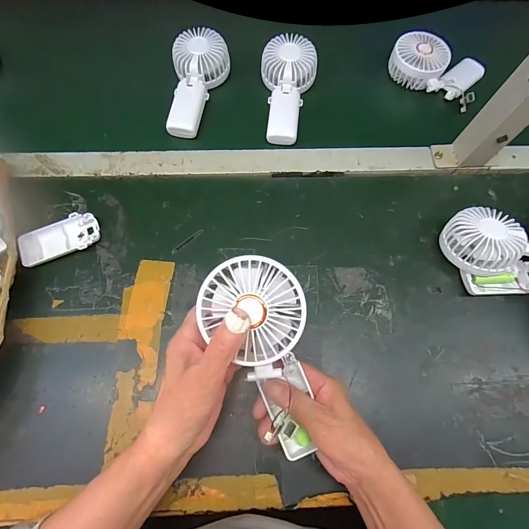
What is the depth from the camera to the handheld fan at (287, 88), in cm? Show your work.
Edges: (287, 33), (287, 146)
Real span across the view ≈ 17.3 cm
Span in the image = 146 − 33 = 113 px
Focal length ≈ 310 px
Depth = focal length × real span ÷ span in the image = 310 × 17.3 ÷ 113 = 47.5 cm
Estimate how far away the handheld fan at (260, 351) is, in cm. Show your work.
Edges: (201, 287), (316, 451)
Real span across the view ≈ 17.6 cm
Span in the image = √((316 − 201)² + (451 − 287)²) = 200 px
Depth = focal length × real span ÷ span in the image = 310 × 17.6 ÷ 200 = 27.3 cm
